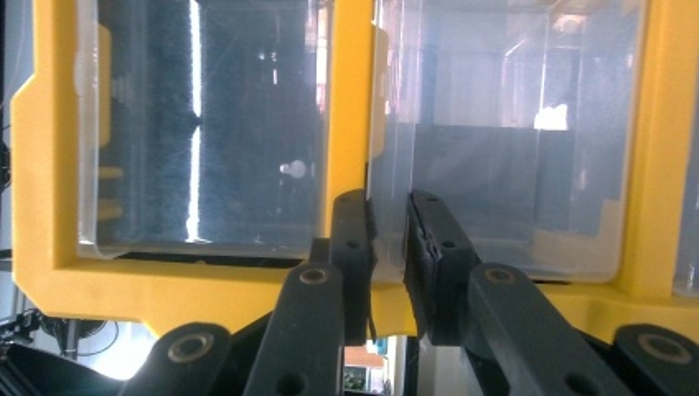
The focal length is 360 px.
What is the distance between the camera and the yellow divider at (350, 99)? approx. 3.7 inches
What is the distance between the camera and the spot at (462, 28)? approx. 3.8 inches
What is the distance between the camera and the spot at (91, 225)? approx. 4.5 inches
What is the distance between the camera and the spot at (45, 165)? approx. 4.3 inches
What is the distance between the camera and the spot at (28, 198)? approx. 4.3 inches
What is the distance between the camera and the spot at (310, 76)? approx. 4.1 inches
